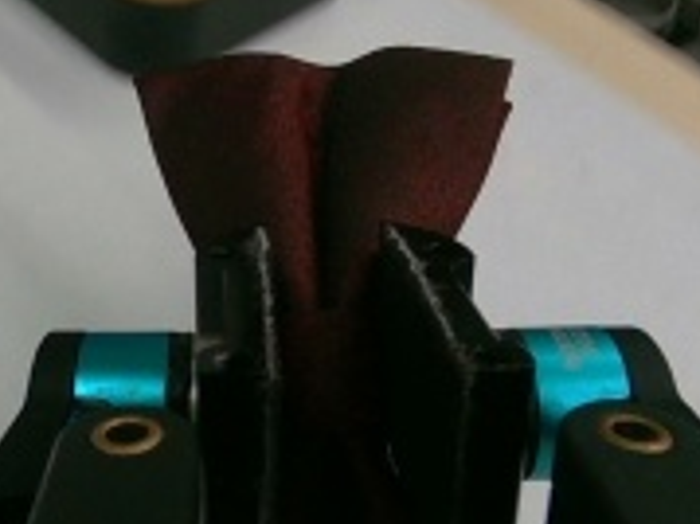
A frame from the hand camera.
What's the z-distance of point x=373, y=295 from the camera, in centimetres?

11.4

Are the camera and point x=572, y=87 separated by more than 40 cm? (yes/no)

No

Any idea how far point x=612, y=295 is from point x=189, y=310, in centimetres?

10.9

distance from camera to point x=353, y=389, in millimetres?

107

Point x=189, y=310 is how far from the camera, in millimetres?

195

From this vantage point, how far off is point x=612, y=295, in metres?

0.228

